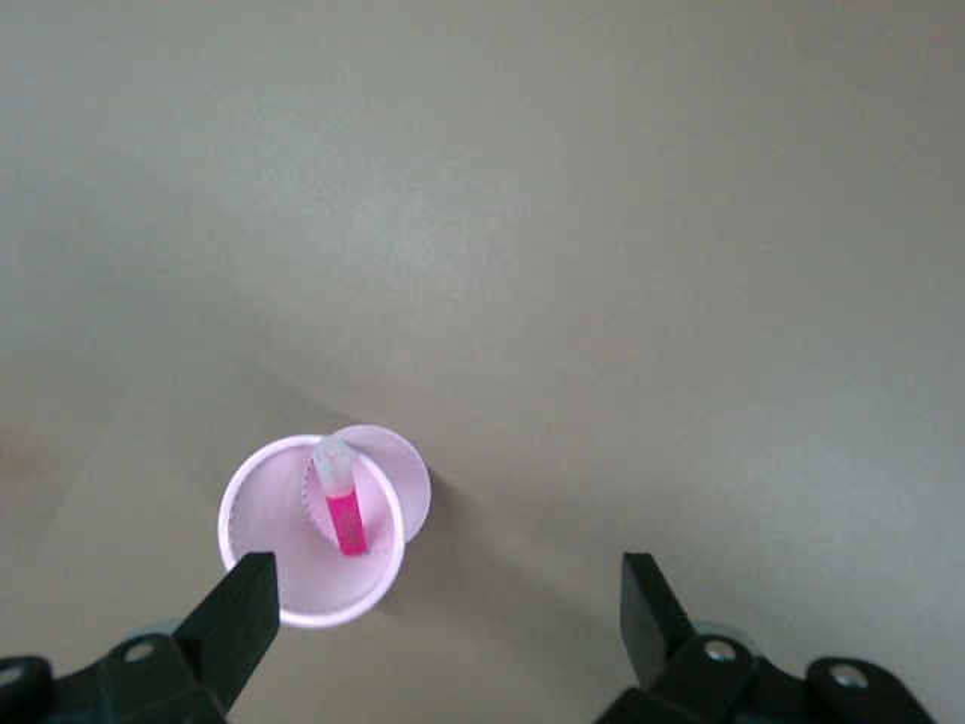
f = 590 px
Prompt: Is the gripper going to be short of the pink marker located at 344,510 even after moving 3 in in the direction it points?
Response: yep

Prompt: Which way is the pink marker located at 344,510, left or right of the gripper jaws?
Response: left

